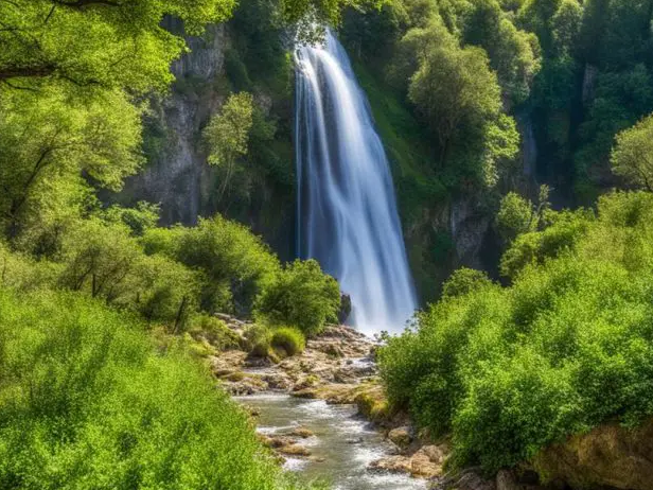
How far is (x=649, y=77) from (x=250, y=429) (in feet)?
282

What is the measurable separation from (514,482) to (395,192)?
5325 cm

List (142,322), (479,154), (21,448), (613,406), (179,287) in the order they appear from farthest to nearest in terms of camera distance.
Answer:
(479,154) > (179,287) > (142,322) > (613,406) > (21,448)

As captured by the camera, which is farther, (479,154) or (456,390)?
(479,154)

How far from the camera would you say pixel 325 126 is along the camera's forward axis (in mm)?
62306

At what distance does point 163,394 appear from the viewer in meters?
11.5

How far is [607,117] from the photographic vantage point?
84001 millimetres

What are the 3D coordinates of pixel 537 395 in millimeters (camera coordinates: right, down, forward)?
(4648, 3341, 14083)

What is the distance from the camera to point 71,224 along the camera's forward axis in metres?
26.3

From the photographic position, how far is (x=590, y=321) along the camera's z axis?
601 inches

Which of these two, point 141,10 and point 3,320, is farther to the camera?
point 3,320

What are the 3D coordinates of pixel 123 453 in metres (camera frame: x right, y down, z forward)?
(-3.29, 3.38, 9.39)

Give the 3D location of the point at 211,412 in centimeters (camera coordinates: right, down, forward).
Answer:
(-239, 345, 1221)

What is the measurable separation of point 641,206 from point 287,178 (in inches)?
1407

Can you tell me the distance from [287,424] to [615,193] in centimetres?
2401

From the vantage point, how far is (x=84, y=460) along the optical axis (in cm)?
890

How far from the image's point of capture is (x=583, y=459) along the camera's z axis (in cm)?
1307

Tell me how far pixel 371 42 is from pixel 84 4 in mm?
74643

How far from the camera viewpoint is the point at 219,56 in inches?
2343

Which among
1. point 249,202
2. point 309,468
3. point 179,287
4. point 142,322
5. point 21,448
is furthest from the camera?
point 249,202

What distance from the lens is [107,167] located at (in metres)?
27.6

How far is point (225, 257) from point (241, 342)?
5.48 m

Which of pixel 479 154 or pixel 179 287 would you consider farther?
pixel 479 154
